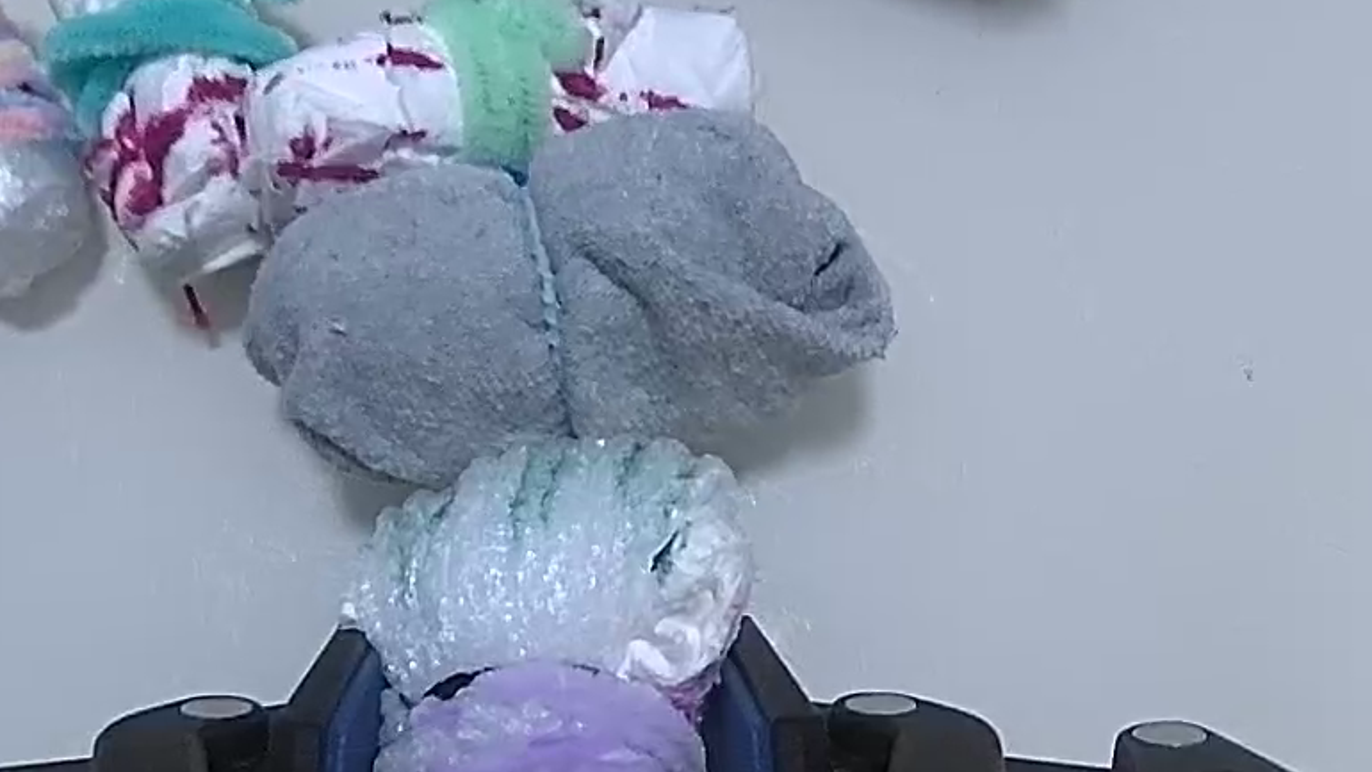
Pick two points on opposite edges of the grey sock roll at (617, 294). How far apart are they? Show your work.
Physical size ~ 6.8 cm
Edge pixels: (269, 379), (856, 237)
Size in pixels = sqrt((856 - 269)**2 + (379 - 237)**2) = 604 px
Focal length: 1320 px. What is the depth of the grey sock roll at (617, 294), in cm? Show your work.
Depth = focal length * physical size / size in pixels = 1320 * 6.8 / 604 = 14.9 cm
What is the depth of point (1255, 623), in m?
0.159
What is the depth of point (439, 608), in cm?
12.1
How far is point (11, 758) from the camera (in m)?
0.156
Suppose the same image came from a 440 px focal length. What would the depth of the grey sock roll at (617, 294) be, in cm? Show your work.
Depth = focal length * physical size / size in pixels = 440 * 6.8 / 604 = 5.0 cm
